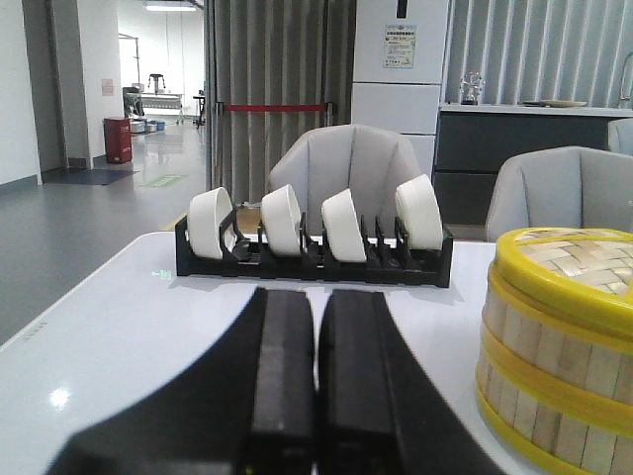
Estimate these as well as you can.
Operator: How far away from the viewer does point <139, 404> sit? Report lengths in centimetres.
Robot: Around 7.3 cm
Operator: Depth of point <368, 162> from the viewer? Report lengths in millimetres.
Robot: Around 1545 mm
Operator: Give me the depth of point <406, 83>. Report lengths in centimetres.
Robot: Around 313.3 cm
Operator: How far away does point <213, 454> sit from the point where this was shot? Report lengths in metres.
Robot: Around 0.065 m
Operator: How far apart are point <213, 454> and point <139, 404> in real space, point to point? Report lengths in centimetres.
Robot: Around 1.5 cm
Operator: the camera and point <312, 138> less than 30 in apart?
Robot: No
